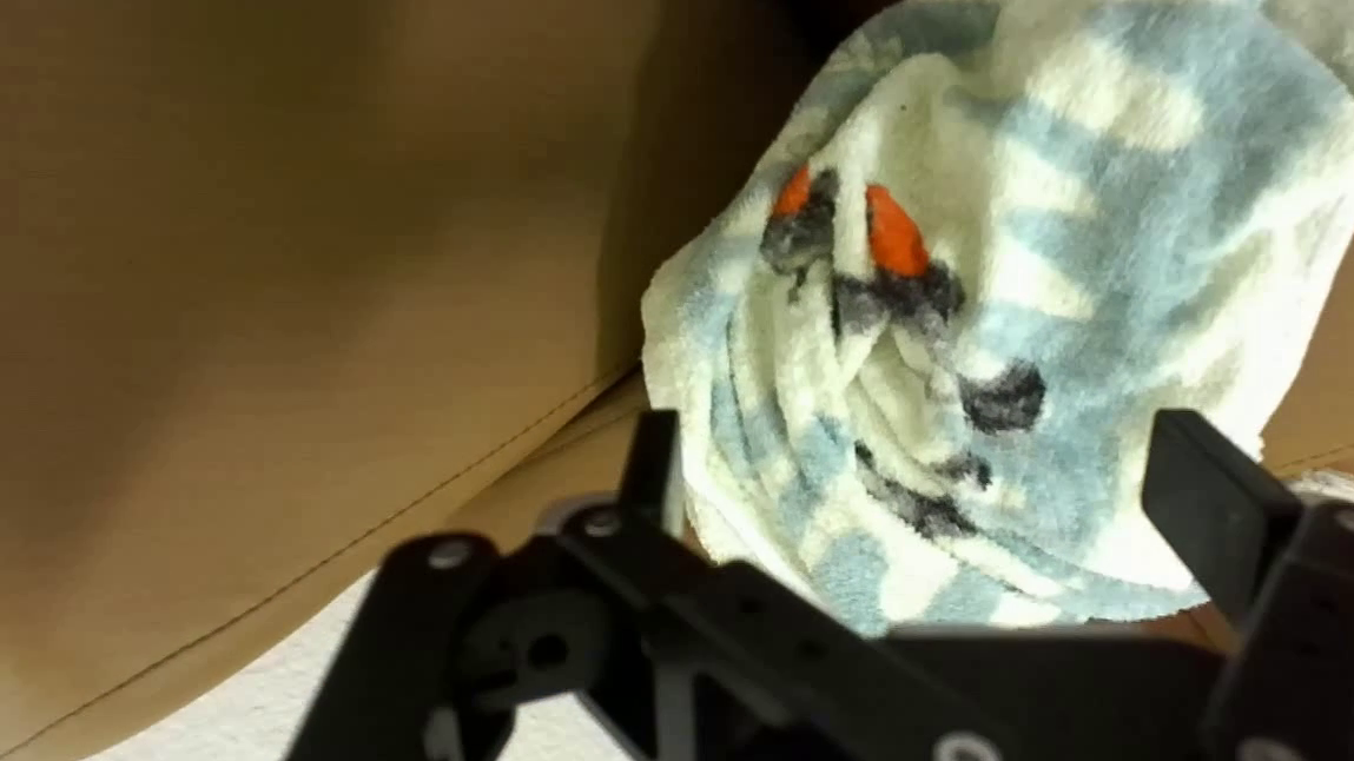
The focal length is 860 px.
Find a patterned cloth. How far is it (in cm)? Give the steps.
Location: (1036, 299)
Endpoints: (775, 140), (1299, 364)
Apparent span = sqrt((1299 - 775)**2 + (364 - 140)**2) = 570 px
Physical span ~ 15.1 cm
Distance = focal length * physical span / apparent span = 860 * 15.1 / 570 = 22.8 cm
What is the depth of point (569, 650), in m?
0.116
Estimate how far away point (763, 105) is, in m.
0.412
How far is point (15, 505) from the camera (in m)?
0.204
